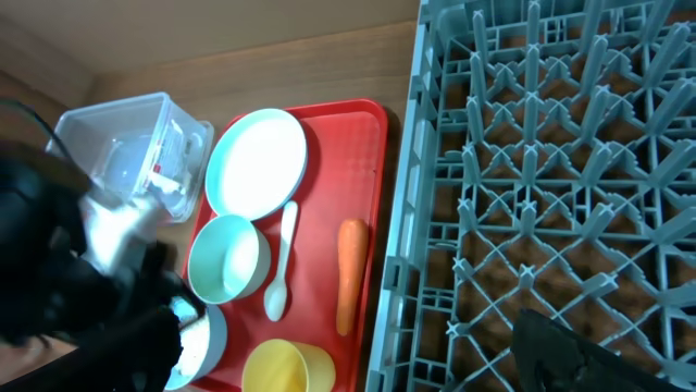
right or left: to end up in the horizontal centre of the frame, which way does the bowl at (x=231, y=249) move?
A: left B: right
B: right
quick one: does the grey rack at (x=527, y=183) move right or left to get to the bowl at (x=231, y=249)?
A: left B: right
A: left
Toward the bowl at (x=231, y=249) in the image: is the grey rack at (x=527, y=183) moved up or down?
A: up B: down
B: down
